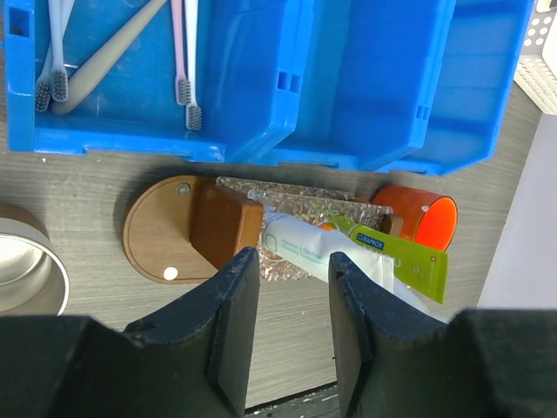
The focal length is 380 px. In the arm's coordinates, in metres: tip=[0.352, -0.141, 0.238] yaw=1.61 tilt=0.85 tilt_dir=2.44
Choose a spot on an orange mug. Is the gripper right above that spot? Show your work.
Orange mug: pixel (427, 209)
Going straight down, the gripper lands at: (136, 173)
Gap right in the picture ≈ 0.299 m
Gap up in the picture ≈ -0.064 m
Picture right, in the arm's axes = (cos(yaw), sin(yaw)) = (cos(1.61), sin(1.61)) = (-0.039, 0.999)
Picture up, in the arm's axes = (-sin(yaw), cos(yaw)) = (-0.999, -0.039)
Move = gap right · picture right + gap up · picture up = 0.299 · (-0.039, 0.999) + (-0.064) · (-0.999, -0.039) = (0.052, 0.301) m
New position = tip + move = (0.352, -0.141) + (0.052, 0.301) = (0.404, 0.160) m
Distance to move = √(0.052² + 0.301²) = 0.305 m
Lined up (within 0.02 m)? 0.305 ≥ 0.02, so no
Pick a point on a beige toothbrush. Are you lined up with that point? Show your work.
Beige toothbrush: pixel (87, 77)
Going straight down, the gripper lands at: (136, 173)
Gap right in the picture ≈ -0.029 m
Gap up in the picture ≈ 0.075 m
Picture right, in the arm's axes = (cos(yaw), sin(yaw)) = (cos(1.61), sin(1.61)) = (-0.039, 0.999)
Picture up, in the arm's axes = (-sin(yaw), cos(yaw)) = (-0.999, -0.039)
Move = gap right · picture right + gap up · picture up = -0.029 · (-0.039, 0.999) + 0.075 · (-0.999, -0.039) = (-0.074, -0.032) m
New position = tip + move = (0.352, -0.141) + (-0.074, -0.032) = (0.278, -0.173) m
Distance to move = √((-0.074)² + (-0.032)²) = 0.081 m
Lined up (within 0.02 m)? 0.081 ≥ 0.02, so no
